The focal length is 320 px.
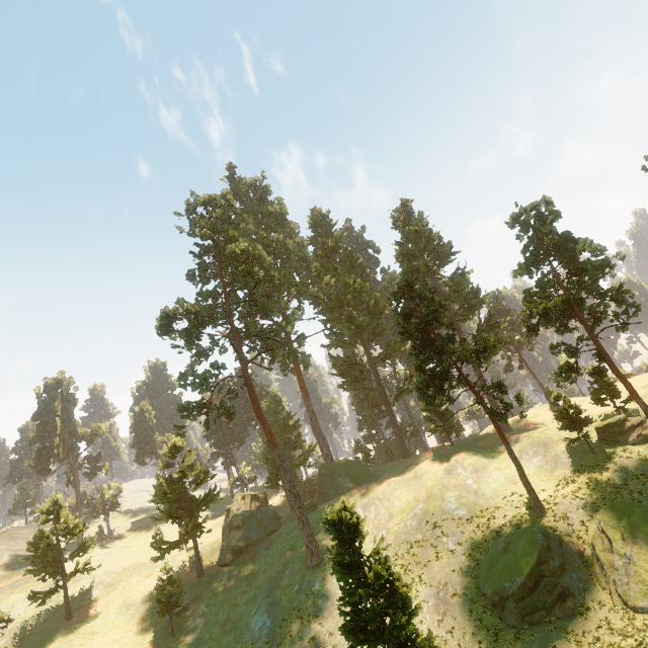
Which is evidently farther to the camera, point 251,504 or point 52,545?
point 251,504

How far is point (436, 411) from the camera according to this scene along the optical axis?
45.5 meters

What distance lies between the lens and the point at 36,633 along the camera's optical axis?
1476 inches

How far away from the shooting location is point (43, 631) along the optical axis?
37438 mm

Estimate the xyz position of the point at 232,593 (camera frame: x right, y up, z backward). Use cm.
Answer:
(-973, -2865, -3441)

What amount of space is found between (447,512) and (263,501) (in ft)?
105

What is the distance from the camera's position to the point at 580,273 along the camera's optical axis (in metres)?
27.6

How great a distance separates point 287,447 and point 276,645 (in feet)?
111

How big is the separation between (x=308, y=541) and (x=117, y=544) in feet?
157

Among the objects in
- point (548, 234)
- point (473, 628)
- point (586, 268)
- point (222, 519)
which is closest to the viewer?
point (473, 628)

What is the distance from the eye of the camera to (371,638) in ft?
47.6

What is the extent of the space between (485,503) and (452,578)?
8622 millimetres

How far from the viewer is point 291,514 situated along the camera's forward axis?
48344 mm

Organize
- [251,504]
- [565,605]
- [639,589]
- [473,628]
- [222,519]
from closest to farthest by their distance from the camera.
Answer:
[639,589]
[565,605]
[473,628]
[251,504]
[222,519]

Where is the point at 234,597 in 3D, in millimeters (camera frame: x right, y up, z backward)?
(-9325, -28503, -33719)

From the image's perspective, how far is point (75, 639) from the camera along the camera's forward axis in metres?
33.7

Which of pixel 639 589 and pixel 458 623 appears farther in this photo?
pixel 458 623

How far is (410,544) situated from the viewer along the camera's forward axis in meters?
32.2

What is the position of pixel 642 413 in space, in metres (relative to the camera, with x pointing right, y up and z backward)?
(31.42, -8.84, -31.97)

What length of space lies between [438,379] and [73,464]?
77.1m

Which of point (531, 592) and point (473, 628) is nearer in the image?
point (531, 592)

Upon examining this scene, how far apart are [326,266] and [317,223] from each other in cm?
1066

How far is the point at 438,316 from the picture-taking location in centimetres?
3256
